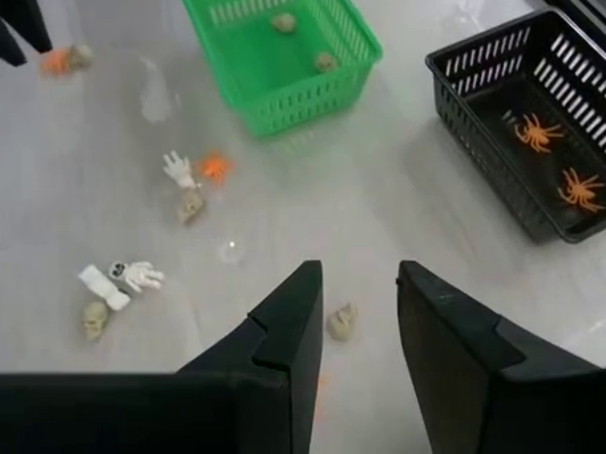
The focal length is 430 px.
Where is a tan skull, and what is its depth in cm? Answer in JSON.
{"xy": [340, 323], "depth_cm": 26.6}
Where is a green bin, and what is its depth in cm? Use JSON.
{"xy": [285, 43], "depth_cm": 37.1}
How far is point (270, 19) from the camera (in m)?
0.382
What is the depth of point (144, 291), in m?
0.284
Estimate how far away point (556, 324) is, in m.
0.269
